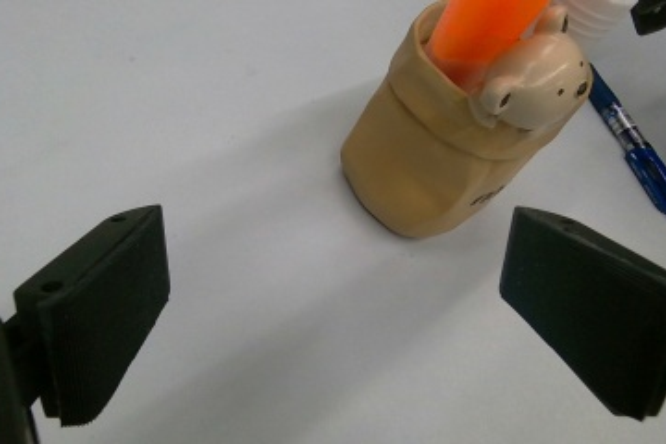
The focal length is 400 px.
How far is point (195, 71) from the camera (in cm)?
21.9
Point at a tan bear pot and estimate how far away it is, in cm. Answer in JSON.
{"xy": [441, 143], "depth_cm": 14.5}
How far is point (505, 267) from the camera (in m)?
0.10
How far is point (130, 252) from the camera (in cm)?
8.1
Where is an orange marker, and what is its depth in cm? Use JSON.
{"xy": [481, 24], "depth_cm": 12.0}
